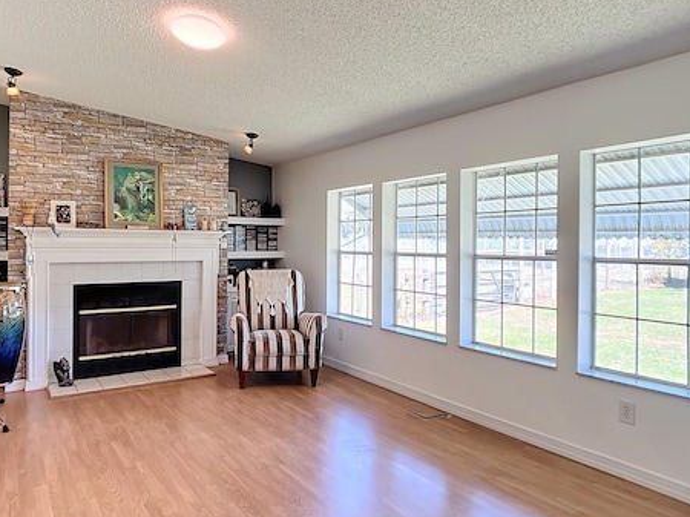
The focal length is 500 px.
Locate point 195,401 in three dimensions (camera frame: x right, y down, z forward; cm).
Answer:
(-129, 122, 422)

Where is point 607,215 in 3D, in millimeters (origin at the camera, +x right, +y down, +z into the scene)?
(1635, -275, 3261)

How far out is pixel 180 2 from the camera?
2.61 meters

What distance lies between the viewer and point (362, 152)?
501 cm

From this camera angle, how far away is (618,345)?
10.6 feet

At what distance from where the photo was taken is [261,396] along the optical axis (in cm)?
438

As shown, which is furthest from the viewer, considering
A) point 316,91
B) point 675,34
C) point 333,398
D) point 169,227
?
point 169,227

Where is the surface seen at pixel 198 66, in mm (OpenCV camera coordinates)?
(-1064, -1391, 3465)

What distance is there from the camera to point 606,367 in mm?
3304

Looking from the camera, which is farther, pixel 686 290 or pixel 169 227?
pixel 169 227

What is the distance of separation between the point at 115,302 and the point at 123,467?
2368 mm

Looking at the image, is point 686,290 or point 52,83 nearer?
point 686,290

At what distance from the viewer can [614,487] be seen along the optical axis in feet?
9.73

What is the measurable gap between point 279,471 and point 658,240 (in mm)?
2587

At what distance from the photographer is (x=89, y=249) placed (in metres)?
4.65

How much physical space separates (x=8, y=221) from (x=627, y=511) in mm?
5233

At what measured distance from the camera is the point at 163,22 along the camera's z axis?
9.33ft

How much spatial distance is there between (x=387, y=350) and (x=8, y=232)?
150 inches

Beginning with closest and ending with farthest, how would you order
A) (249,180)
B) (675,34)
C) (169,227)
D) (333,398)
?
(675,34) → (333,398) → (169,227) → (249,180)

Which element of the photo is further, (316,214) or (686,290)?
(316,214)

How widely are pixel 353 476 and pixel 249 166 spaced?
4441 millimetres

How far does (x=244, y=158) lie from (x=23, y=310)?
325 cm

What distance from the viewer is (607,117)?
10.1 ft
